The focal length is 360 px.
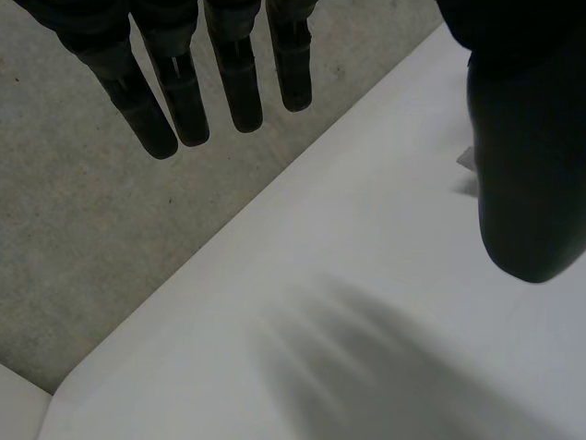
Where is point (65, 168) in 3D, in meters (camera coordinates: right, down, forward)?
(-0.354, -0.080, 0.560)

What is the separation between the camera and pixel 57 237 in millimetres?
571

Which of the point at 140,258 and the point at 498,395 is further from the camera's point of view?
the point at 140,258

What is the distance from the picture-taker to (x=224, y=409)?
291 millimetres

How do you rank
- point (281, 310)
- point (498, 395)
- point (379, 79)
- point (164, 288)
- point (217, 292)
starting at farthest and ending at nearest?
1. point (379, 79)
2. point (164, 288)
3. point (217, 292)
4. point (281, 310)
5. point (498, 395)

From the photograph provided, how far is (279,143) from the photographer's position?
0.70 metres

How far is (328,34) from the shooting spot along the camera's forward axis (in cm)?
71.5

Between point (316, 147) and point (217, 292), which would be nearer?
point (217, 292)

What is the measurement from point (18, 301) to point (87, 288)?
9.5cm

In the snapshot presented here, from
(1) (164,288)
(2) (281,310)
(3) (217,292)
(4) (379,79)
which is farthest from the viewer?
(4) (379,79)

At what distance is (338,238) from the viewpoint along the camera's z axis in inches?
15.40

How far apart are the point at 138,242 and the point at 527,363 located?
23.12 inches

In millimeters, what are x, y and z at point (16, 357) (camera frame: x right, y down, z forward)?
(-441, 218, 572)

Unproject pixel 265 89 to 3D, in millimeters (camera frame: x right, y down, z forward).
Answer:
(-52, -245, 680)

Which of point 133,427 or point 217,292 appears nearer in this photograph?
point 133,427

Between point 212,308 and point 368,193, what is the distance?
23.8 cm

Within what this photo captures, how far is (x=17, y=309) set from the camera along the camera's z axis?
56.3cm

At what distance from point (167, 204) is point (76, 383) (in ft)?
1.02

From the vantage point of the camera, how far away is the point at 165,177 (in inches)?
24.68

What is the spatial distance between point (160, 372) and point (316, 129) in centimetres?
51.9

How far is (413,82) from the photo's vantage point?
624mm

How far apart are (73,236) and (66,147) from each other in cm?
14.0

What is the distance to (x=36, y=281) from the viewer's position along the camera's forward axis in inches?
22.35
